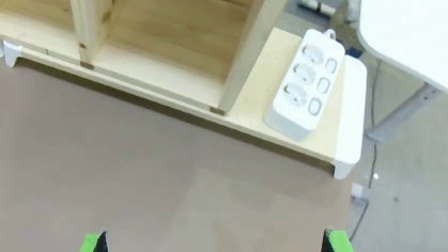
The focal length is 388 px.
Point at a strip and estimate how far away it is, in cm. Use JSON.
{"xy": [303, 84], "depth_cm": 52.8}
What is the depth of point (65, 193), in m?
0.496
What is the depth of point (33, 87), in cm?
54.9
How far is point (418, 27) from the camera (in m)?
0.801
